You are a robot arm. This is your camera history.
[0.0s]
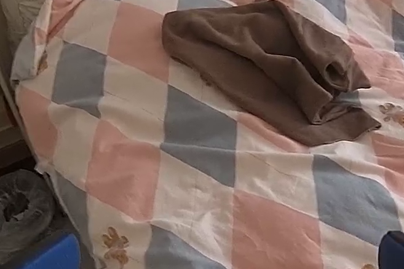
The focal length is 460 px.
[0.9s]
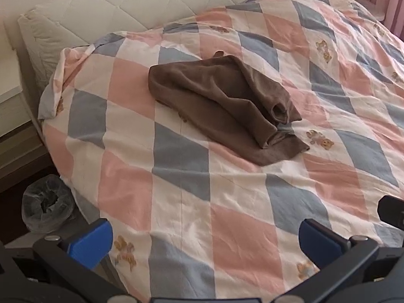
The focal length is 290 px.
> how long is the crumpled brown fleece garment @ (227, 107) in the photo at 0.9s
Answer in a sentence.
I'd guess 15.8 inches.
